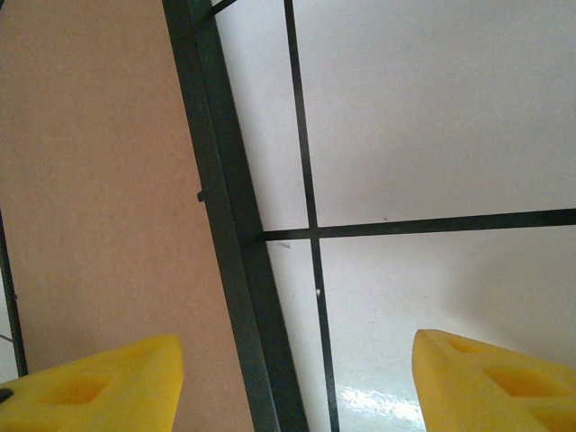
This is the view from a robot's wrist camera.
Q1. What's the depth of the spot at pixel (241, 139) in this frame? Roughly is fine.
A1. 15 centimetres

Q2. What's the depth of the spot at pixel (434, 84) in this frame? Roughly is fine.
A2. 10 centimetres

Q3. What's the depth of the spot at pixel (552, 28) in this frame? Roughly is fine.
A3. 8 centimetres

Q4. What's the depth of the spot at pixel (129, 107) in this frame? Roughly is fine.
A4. 19 centimetres

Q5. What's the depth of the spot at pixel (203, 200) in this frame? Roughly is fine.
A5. 16 centimetres

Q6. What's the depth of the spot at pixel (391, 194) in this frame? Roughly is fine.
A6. 11 centimetres

